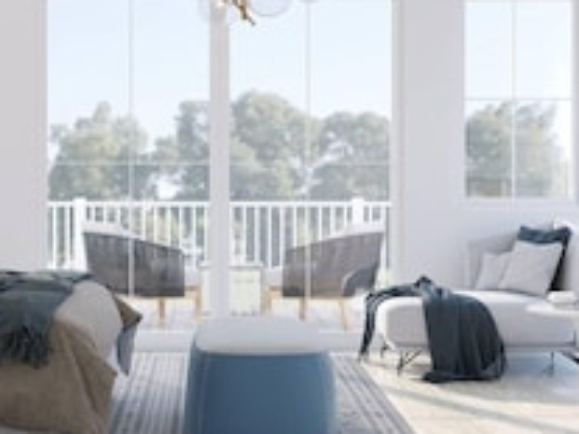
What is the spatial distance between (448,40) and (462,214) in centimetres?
111

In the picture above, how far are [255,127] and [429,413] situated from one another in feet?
9.02

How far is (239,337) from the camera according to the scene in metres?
5.10

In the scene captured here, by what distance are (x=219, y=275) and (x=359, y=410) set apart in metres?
2.32

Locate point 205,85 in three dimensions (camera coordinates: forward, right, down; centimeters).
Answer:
(819, -55, -85)

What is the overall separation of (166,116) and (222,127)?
37cm

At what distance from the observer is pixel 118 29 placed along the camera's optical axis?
8.12 meters

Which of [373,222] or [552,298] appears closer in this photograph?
[552,298]

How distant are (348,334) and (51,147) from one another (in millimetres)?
2246

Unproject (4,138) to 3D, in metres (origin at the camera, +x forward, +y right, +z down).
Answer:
(7.95, -1.82, -0.50)

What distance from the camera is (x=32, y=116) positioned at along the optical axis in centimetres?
797

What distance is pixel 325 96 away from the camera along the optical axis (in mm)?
8224

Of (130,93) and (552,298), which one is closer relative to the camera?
(552,298)

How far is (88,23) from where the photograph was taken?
809 cm

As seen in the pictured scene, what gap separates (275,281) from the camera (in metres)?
8.14

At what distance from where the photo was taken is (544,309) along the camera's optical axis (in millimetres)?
6792

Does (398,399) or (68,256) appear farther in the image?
(68,256)

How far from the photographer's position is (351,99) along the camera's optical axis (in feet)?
27.0

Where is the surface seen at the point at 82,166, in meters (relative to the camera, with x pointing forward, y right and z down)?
(8.13, -1.34, -0.33)

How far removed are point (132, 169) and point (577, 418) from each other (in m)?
3.42

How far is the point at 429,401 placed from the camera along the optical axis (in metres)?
6.36
